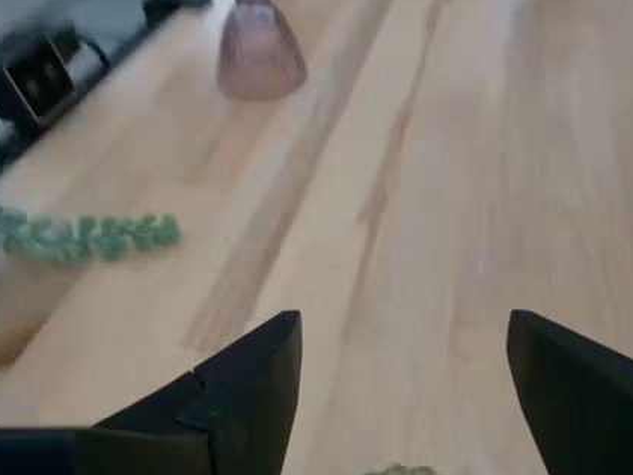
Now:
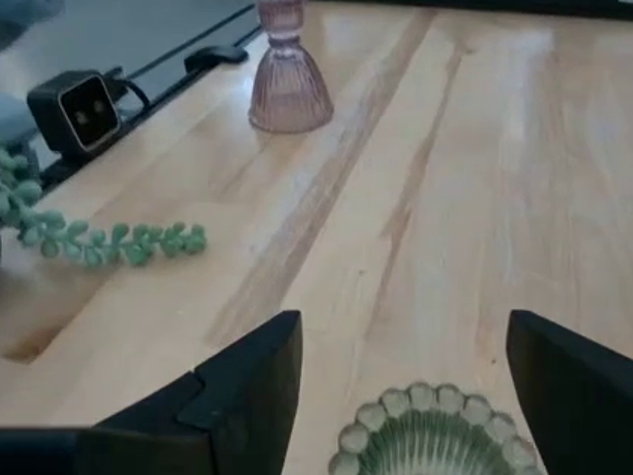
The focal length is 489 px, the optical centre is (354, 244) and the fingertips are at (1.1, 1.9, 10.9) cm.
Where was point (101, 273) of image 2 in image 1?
[72, 268]
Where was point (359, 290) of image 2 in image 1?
[335, 286]
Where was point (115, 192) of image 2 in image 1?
[77, 173]
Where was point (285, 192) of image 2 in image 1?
[258, 171]
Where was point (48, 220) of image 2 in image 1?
[9, 219]
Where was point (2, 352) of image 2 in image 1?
out of view
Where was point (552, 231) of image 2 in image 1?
[527, 217]
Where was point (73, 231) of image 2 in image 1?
[36, 227]
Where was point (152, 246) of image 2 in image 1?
[123, 239]
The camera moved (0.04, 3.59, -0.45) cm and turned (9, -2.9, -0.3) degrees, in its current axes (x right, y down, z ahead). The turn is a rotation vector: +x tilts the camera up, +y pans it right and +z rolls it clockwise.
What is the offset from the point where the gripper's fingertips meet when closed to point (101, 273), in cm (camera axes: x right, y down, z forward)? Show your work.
Match in image 1: (72, 268)
Lens distortion: small
Without the rotation = (72, 268) rotated by (-9, 2.9, 0.3) degrees = (99, 343)
Parallax in y = 343 − 273 = 70 px
Pixels from centre = 343 − 244 = 99 px
Depth = (focal length × move down − pixels from centre × move ahead) / parallax = (489 × 3.59 − 99 × (-0.45)) / 70 = (1755.51 − (-44.55)) / 70 = 1800.06 / 70 = 25.7 cm
Right of the camera = (x − centre x) × depth / focal length = (101 − 354) × 25.7 / 489 = -13.3 cm
Down from the camera = (y − centre y) × depth / focal length = (273 − 244) × 25.7 / 489 = 1.5 cm
Offset = (right, down, depth) − fingertips = (-13.3, 1.5, 25.7) − (1.1, 1.9, 10.9) = (-14.4, -0.4, 14.8) cm
Between the fingers? no
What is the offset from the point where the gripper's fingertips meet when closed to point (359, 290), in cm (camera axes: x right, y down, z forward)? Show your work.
Match in image 1: (335, 286)
Lens distortion: small
Without the rotation = (335, 286) rotated by (-9, 2.9, 0.3) degrees = (359, 365)
Parallax in y = 365 − 290 = 75 px
Pixels from centre = 365 − 244 = 121 px
Depth = (focal length × move down − pixels from centre × move ahead) / parallax = (489 × 3.59 − 121 × (-0.45)) / 75 = (1755.51 − (-54.45)) / 75 = 1809.96 / 75 = 24.1 cm
Right of the camera = (x − centre x) × depth / focal length = (359 − 354) × 24.1 / 489 = 0.2 cm
Down from the camera = (y − centre y) × depth / focal length = (290 − 244) × 24.1 / 489 = 2.3 cm
Offset = (right, down, depth) − fingertips = (0.2, 2.3, 24.1) − (1.1, 1.9, 10.9) = (-0.9, 0.4, 13.2) cm
Between the fingers? no
